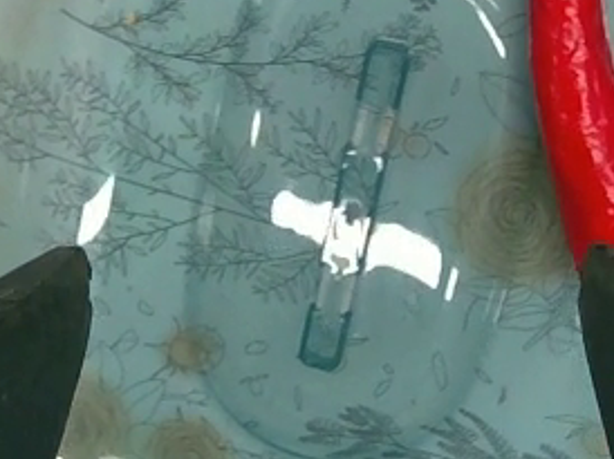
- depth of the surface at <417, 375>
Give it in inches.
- 11.3 inches
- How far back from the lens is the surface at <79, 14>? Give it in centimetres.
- 28.0 centimetres
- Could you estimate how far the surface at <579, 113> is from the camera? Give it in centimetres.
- 23.1 centimetres
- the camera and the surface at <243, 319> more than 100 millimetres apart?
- yes
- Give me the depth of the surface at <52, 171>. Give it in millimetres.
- 295 millimetres
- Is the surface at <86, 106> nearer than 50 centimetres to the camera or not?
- yes
